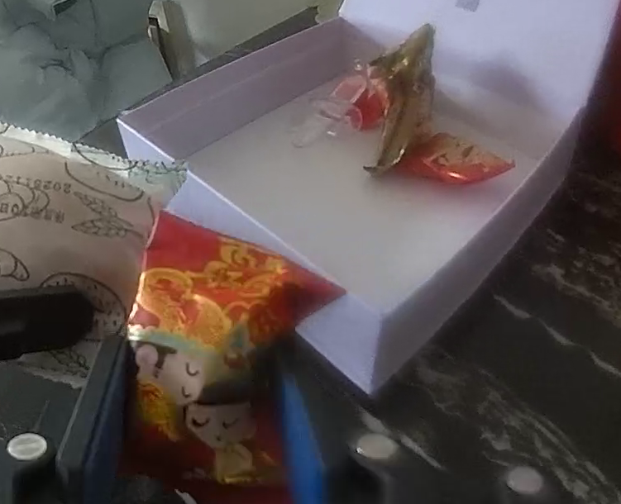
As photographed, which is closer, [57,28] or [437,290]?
[437,290]

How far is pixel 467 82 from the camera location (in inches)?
13.97

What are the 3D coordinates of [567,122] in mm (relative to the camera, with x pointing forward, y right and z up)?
(309, 180, 82)

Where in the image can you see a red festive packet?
[211,332]

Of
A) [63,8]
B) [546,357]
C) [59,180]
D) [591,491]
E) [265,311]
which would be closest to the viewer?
[265,311]

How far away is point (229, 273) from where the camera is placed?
120 millimetres

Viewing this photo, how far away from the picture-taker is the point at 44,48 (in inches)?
28.24

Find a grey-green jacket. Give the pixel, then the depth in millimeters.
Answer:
[21, 1], 674 millimeters

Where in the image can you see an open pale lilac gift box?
(451, 298)

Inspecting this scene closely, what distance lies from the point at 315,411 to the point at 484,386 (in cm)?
16.9

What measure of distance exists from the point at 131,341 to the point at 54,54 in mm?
817

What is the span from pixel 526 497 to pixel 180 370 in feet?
0.244

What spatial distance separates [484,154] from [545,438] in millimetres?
181

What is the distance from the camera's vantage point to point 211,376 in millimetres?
105

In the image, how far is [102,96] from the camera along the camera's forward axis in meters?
0.845

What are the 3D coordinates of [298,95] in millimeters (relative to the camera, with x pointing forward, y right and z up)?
(415, -7, 131)

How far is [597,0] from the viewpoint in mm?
283

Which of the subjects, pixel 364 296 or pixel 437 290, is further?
pixel 364 296

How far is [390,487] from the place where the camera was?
7.5cm

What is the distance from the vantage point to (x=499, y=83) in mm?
335
